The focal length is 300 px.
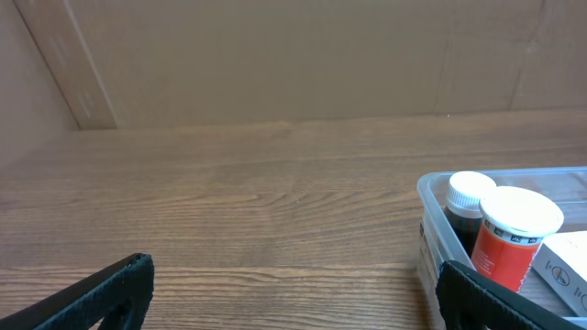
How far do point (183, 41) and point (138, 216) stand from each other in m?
0.33

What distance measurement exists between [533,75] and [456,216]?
512mm

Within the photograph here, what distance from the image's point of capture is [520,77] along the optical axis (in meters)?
0.55

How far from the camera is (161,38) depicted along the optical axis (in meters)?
0.53

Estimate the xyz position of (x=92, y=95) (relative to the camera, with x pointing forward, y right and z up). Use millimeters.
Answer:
(599, -412, 143)

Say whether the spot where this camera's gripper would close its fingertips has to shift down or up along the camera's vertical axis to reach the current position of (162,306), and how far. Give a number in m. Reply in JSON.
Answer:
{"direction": "down", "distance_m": 0.094}

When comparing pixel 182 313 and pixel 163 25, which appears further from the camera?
pixel 163 25

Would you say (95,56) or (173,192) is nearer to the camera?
(173,192)

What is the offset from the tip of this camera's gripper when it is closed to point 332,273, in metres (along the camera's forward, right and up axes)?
(0.191, 0.037, -0.070)

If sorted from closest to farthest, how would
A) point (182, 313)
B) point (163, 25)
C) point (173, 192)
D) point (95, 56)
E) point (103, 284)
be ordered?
point (103, 284), point (182, 313), point (173, 192), point (163, 25), point (95, 56)

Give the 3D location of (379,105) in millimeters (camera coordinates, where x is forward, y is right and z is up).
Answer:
(587, 166, 119)

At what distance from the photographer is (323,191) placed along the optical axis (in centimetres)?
40.1

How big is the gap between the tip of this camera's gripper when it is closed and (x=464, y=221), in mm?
162

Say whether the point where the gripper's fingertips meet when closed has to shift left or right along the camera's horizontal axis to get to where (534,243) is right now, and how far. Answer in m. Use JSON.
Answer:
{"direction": "right", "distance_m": 0.116}

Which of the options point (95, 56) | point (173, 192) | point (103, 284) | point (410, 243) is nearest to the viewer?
point (103, 284)

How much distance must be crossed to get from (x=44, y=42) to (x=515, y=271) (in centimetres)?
75.8

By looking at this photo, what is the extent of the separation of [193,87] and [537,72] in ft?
2.12

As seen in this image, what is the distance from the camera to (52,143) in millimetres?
604

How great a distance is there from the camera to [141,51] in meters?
0.55

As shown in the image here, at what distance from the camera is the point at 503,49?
0.52m

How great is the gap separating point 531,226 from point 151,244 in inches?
13.55

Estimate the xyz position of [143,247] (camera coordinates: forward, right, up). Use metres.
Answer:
(0.333, -0.170, -0.092)

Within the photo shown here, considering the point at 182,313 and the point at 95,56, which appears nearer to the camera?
the point at 182,313

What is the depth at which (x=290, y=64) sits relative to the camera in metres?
0.55

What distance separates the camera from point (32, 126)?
22.46 inches

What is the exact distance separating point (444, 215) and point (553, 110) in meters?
0.55

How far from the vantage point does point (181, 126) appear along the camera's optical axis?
62.5 cm
